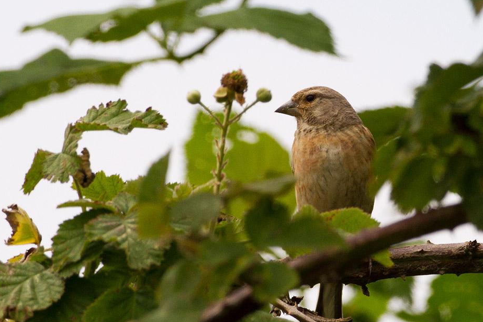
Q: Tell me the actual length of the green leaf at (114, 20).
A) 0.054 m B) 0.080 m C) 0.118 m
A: B)
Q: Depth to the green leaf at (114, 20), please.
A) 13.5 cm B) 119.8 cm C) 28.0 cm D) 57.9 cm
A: D)
